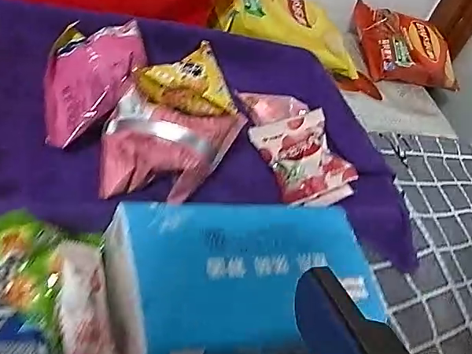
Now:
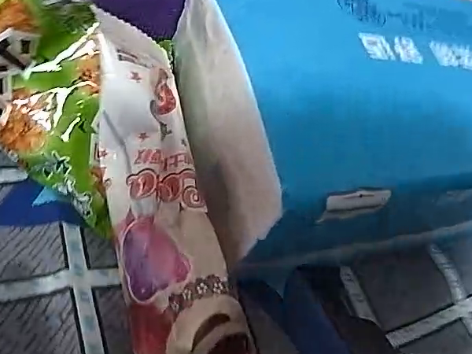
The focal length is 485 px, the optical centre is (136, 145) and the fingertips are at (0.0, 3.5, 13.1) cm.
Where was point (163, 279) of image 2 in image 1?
out of view
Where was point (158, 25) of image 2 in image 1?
[95, 225]
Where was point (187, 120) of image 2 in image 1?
[108, 292]
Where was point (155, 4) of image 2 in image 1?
[93, 218]
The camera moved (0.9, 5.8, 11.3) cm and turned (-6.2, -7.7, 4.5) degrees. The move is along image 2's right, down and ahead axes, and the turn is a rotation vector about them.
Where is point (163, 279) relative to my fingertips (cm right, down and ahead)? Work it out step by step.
Match in image 1: out of view, so can't triangulate
Depth by eye ≈ 10.7 cm
Right of the camera = (x - centre x) * depth / focal length = (163 - 136) * 10.7 / 485 = 0.6 cm
Down from the camera = (y - centre y) * depth / focal length = (279 - 145) * 10.7 / 485 = 3.0 cm
From the fingertips = (right, down, depth) - fingertips = (0.6, 3.0, 10.7) - (0.0, 3.5, 13.1) = (0.6, -0.5, -2.4) cm
Would closing now pinch that exact spot? maybe
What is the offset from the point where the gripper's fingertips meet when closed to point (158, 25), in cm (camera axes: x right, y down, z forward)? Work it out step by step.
Match in image 1: (95, 225)
Lens distortion: small
With the camera's turn undone = (95, 225) rotated by (6.2, 7.7, -4.5) degrees = (165, 172)
Shift in y = 172 - 25 = 147 px
Pixels from centre = 172 - 145 = 27 px
Depth = (focal length * move down - pixels from centre * move ahead) / shift = (485 * 5.8 - 27 * 11.3) / 147 = (2813 - 305.1) / 147 = 2507.9 / 147 = 17.1 cm
Right of the camera = (x - centre x) * depth / focal length = (158 - 136) * 17.1 / 485 = 0.8 cm
Down from the camera = (y - centre y) * depth / focal length = (25 - 145) * 17.1 / 485 = -4.2 cm
From the fingertips = (right, down, depth) - fingertips = (0.8, -4.2, 17.1) - (0.0, 3.5, 13.1) = (0.8, -7.7, 4.0) cm
Would closing now pinch that exact spot? no
